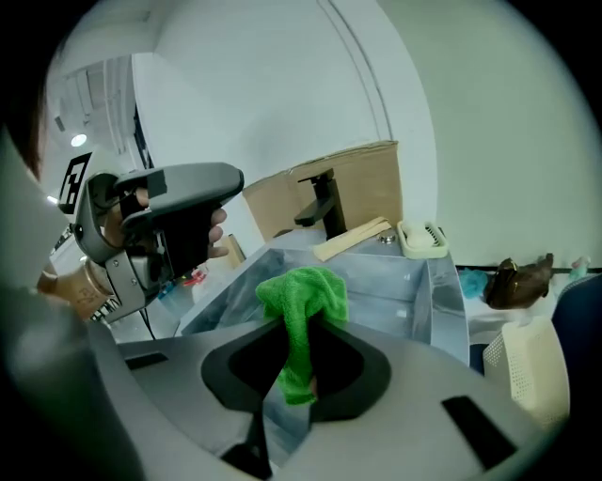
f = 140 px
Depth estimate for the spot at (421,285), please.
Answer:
It's 8.5 inches away.
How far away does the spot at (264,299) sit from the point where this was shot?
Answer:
It's about 4.2 inches away.
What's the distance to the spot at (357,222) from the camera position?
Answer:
Approximately 15.2 inches.
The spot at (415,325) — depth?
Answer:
That's 8.3 inches.
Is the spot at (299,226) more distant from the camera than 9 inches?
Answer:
yes
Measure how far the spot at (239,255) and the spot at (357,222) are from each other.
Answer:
34.3 inches or so.
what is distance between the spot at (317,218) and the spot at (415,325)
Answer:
Around 11.1 inches, point to point.
